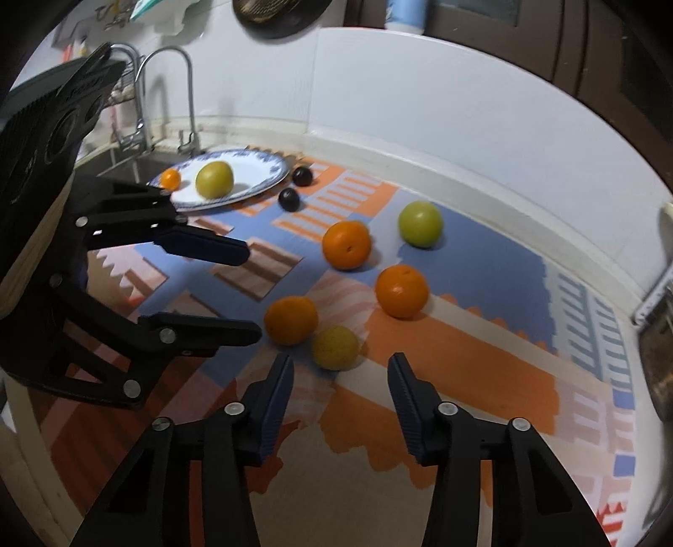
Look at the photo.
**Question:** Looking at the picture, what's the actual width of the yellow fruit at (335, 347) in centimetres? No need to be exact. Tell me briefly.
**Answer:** That'd be about 3 centimeters.

